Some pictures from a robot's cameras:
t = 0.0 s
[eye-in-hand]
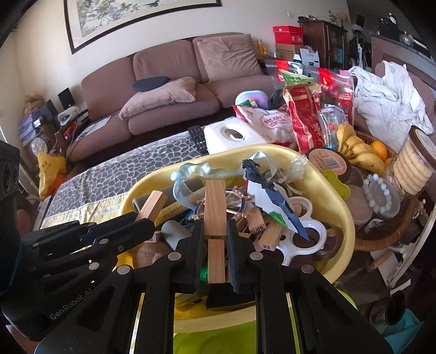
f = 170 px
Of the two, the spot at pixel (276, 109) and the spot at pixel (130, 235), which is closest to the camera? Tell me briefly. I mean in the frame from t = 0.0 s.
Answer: Going with the spot at pixel (130, 235).
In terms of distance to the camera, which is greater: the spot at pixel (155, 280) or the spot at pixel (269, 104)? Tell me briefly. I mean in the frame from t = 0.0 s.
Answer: The spot at pixel (269, 104), I'd say.
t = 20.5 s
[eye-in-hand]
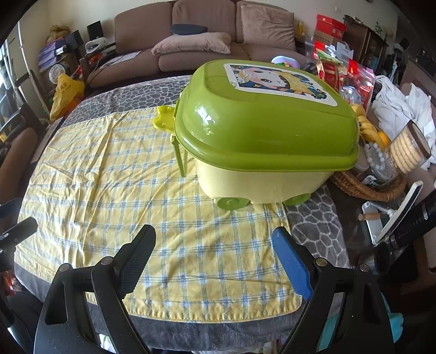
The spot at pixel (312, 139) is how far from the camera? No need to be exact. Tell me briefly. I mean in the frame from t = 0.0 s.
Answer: 12 inches, roughly.
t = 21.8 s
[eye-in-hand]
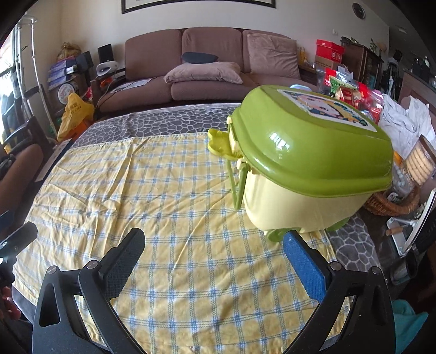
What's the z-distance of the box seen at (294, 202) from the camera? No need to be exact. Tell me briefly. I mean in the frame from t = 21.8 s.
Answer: Approximately 7 inches.
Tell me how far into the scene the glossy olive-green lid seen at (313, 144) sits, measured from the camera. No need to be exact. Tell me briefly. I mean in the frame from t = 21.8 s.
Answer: Close to 5 inches.
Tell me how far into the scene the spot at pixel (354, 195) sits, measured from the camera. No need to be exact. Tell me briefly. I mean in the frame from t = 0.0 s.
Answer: 8 inches, roughly.
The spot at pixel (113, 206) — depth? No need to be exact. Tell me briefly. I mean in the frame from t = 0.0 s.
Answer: Looks like 16 inches.
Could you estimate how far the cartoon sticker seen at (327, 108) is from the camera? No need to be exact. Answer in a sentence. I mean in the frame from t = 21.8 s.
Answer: The cartoon sticker seen at (327, 108) sits about 6 inches away.
